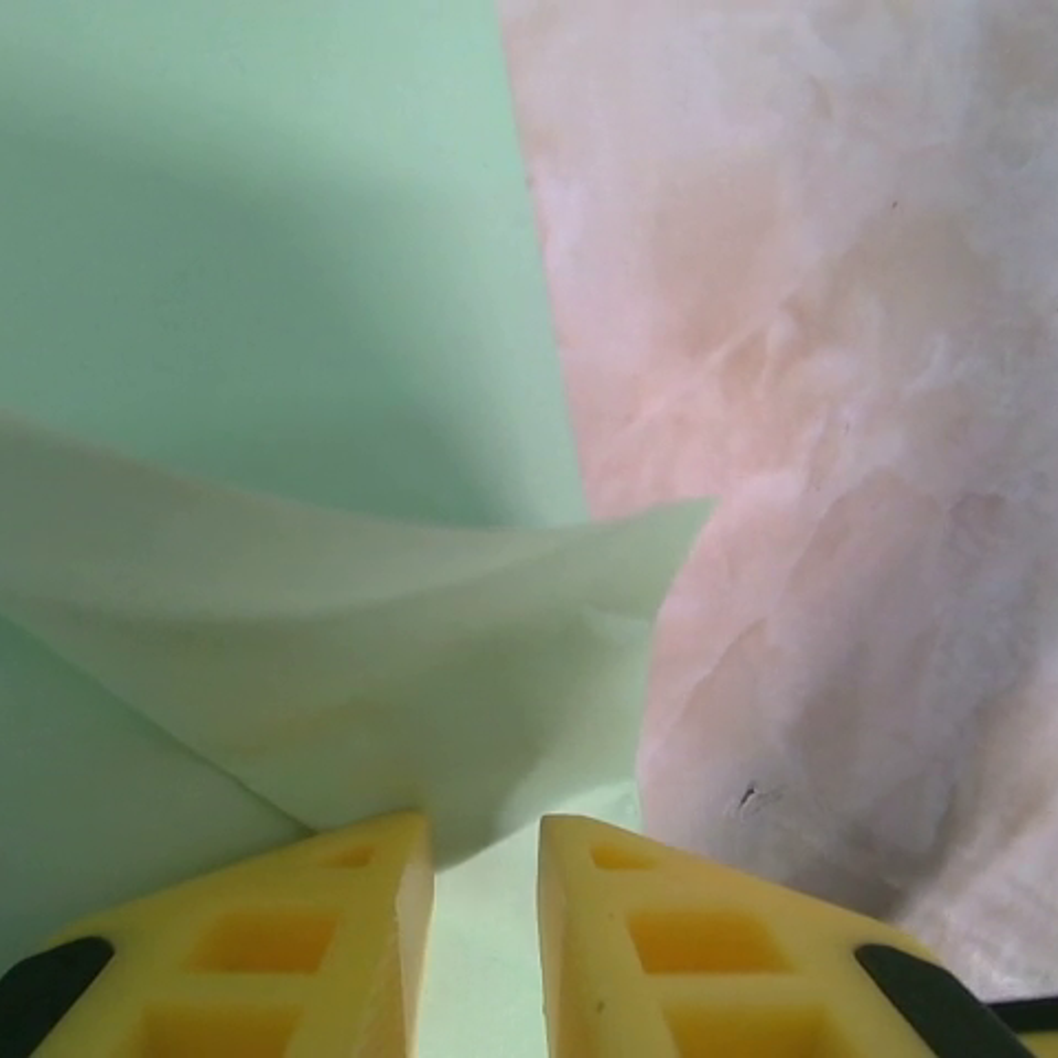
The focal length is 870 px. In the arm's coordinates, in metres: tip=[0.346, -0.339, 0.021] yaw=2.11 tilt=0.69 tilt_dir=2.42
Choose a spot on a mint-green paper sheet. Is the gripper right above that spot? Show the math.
Mint-green paper sheet: pixel (192, 560)
Spot straight below the gripper: (458, 834)
Error right in the picture: about -0.027 m
Error up in the picture: about 0.037 m
Picture right, in the arm's axes = (cos(yaw), sin(yaw)) = (cos(2.11), sin(2.11)) = (-0.513, 0.858)
Picture up, in the arm's axes = (-sin(yaw), cos(yaw)) = (-0.858, -0.513)
Move = error right * picture right + error up * picture up = -0.027 * (-0.513, 0.858) + 0.037 * (-0.858, -0.513) = (-0.018, -0.042) m
Goal = tip + move = (0.346, -0.339) + (-0.018, -0.042) = (0.328, -0.381) m
Distance to move = sqrt((-0.018)^2 + (-0.042)^2) = 0.046 m
Lined up (within 0.02 m)? 0.046 >= 0.02, so no
